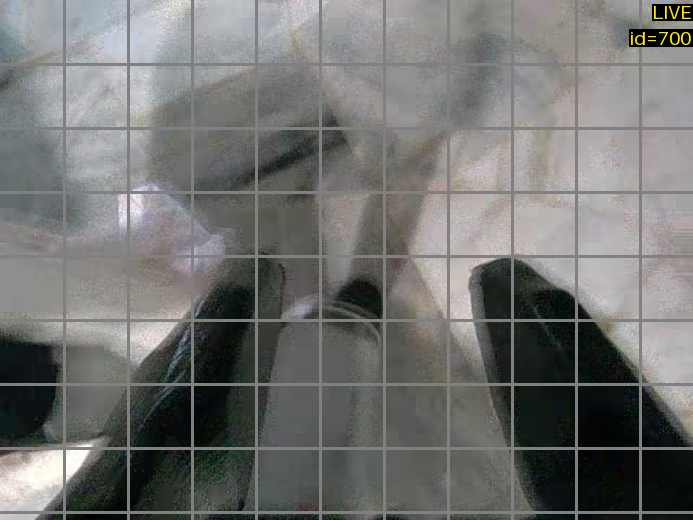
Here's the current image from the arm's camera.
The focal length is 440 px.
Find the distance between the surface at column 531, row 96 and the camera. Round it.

approximately 25 in

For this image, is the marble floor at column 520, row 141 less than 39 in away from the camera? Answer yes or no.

yes

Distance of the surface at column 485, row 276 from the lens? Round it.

approximately 4 in

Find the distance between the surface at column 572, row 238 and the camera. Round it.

approximately 25 in

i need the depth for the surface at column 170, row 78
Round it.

approximately 27 in

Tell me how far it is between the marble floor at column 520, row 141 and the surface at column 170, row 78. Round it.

approximately 21 in

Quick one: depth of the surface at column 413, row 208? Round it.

approximately 25 in

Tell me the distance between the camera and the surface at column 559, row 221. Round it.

approximately 25 in

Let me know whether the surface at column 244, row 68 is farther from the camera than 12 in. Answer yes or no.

yes

